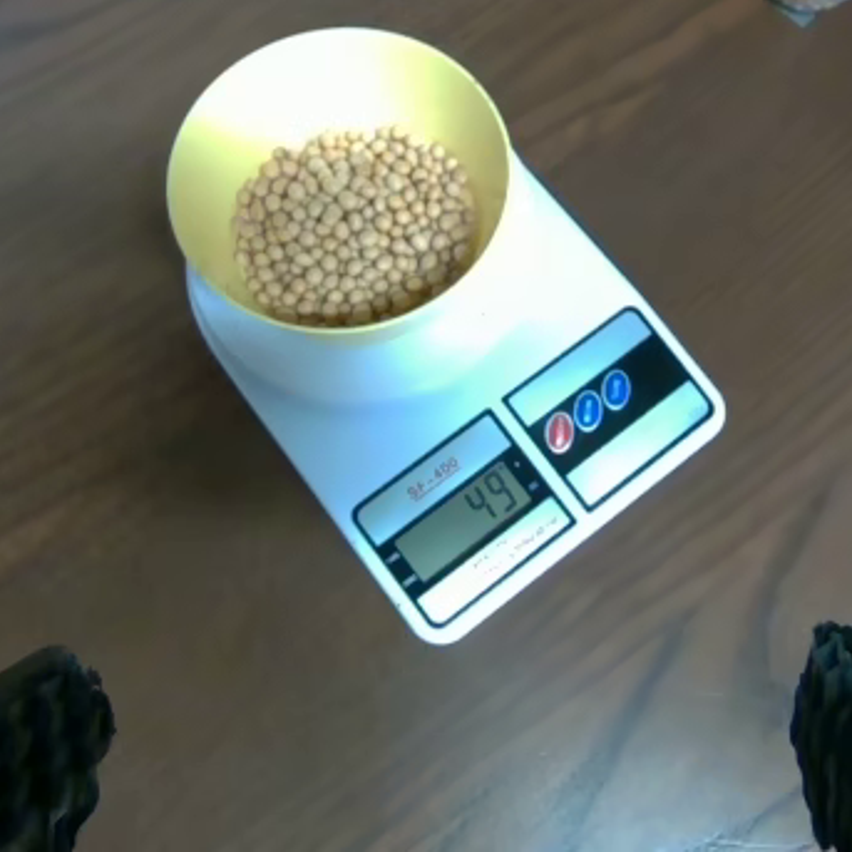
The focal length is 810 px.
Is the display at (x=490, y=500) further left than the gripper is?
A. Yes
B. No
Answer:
B.
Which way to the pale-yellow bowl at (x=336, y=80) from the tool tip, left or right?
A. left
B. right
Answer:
A.
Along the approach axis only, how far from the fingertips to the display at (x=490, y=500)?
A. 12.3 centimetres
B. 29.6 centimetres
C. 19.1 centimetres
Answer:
C.
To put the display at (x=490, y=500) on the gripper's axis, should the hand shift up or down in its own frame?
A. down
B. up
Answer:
A.
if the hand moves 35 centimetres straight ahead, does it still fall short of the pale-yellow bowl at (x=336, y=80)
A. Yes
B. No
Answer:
B.
